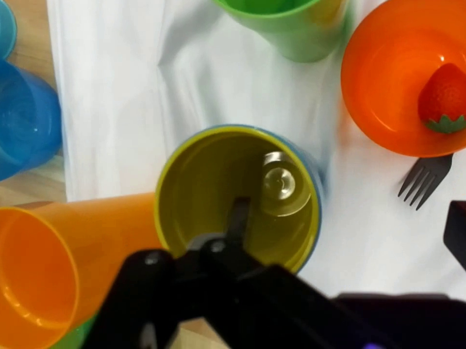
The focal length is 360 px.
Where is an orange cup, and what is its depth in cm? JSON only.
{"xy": [87, 243], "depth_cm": 21.4}
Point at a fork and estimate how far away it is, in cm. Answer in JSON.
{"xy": [435, 166], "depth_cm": 29.8}
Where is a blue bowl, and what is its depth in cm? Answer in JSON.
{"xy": [42, 116], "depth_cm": 33.2}
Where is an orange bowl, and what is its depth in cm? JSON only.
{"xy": [387, 83], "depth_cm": 29.8}
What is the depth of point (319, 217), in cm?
17.4
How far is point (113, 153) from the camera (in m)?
0.35
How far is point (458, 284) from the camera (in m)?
0.30
